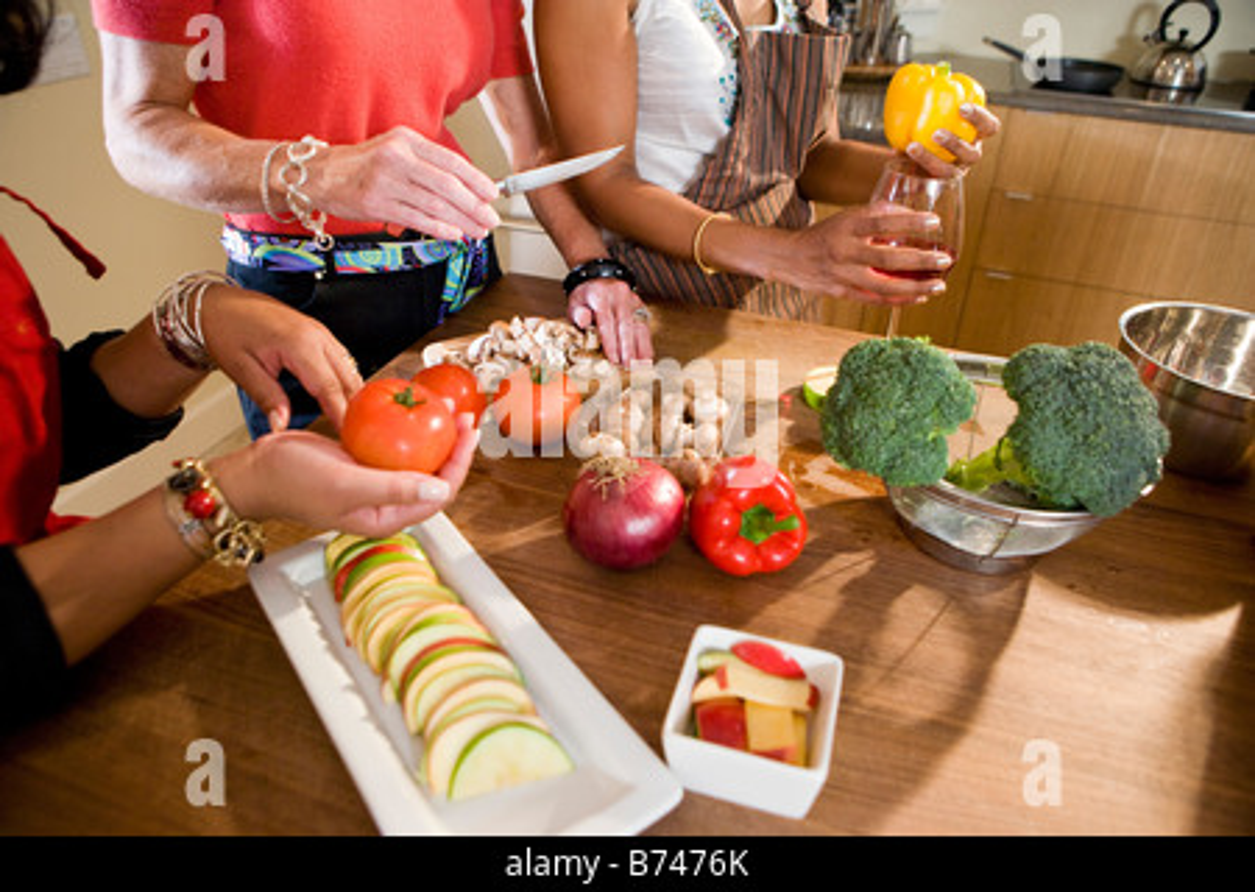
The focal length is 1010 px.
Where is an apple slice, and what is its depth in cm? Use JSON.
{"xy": [492, 754], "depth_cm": 56.2}
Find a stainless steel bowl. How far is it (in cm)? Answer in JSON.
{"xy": [985, 514], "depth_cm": 70.0}
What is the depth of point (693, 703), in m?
0.60
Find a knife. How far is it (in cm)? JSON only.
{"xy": [556, 171], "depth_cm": 82.0}
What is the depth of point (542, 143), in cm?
113.9
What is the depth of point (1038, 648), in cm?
68.0
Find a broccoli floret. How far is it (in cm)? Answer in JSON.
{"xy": [1075, 430], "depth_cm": 67.1}
